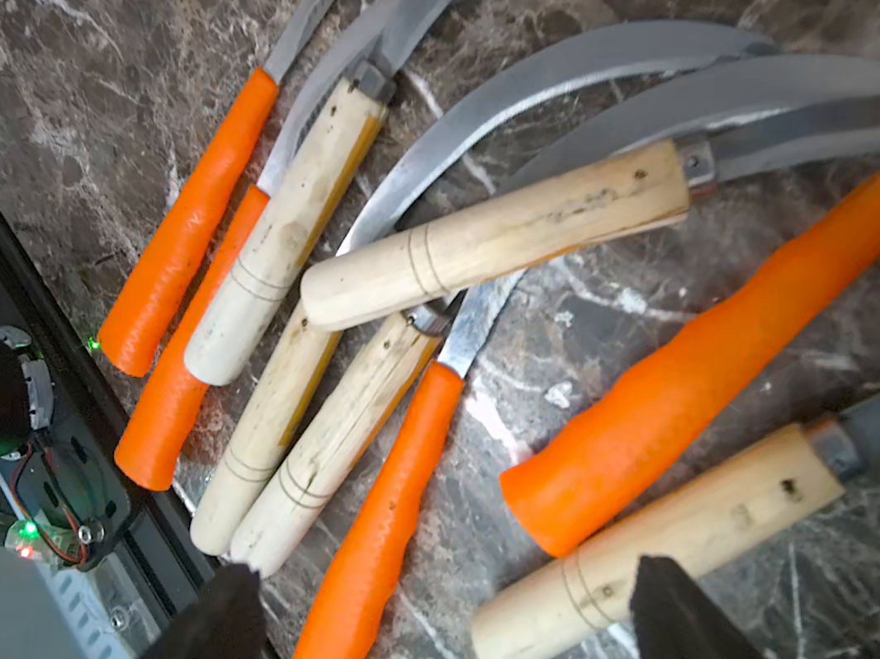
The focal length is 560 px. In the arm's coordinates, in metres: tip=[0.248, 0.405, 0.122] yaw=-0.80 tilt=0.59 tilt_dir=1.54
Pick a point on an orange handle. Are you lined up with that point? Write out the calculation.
Orange handle: at (617, 448)
Where the gripper would land: (575, 428)
Error right in the image: about 0.013 m
Error up in the image: about -0.003 m
Image right, in the arm's axes = (cos(yaw), sin(yaw)) = (cos(-0.80), sin(-0.80)) = (0.697, -0.717)
Image up, in the arm's axes = (-sin(yaw), cos(yaw)) = (0.717, 0.697)
Move = error right * image right + error up * image up = 0.013 * (0.697, -0.717) + (-0.003) * (0.717, 0.697) = (0.007, -0.011) m
Goal = tip + move = (0.248, 0.405) + (0.007, -0.011) = (0.255, 0.394) m
Length of the move = sqrt(0.007^2 + (-0.011)^2) = 0.013 m
Lined up (within 0.02 m)? 0.013 < 0.02, so yes
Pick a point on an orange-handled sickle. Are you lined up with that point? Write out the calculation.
Orange-handled sickle: at (133, 331)
Where the gripper would land: (575, 428)
Error right in the image: about -0.201 m
Error up in the image: about 0.017 m
Image right, in the arm's axes = (cos(yaw), sin(yaw)) = (cos(-0.80), sin(-0.80)) = (0.697, -0.717)
Image up, in the arm's axes = (-sin(yaw), cos(yaw)) = (0.717, 0.697)
Move = error right * image right + error up * image up = -0.201 * (0.697, -0.717) + 0.017 * (0.717, 0.697) = (-0.128, 0.156) m
Goal = tip + move = (0.248, 0.405) + (-0.128, 0.156) = (0.120, 0.561) m
Length of the move = sqrt((-0.128)^2 + 0.156^2) = 0.202 m
Lined up (within 0.02 m)? 0.202 >= 0.02, so no
